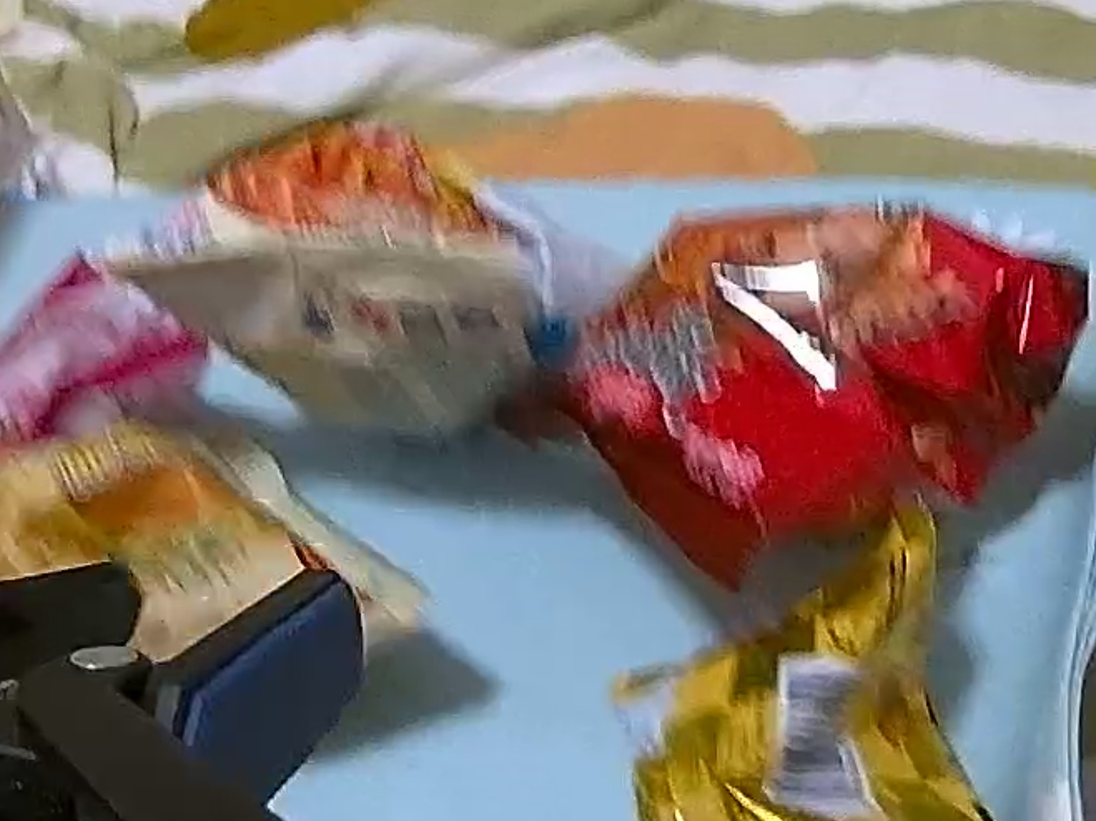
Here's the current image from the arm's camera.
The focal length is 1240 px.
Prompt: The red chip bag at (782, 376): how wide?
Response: 6.9 cm

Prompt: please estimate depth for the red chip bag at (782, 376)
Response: Depth: 24.7 cm.

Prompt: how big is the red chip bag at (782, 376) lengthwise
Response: around 11.4 cm

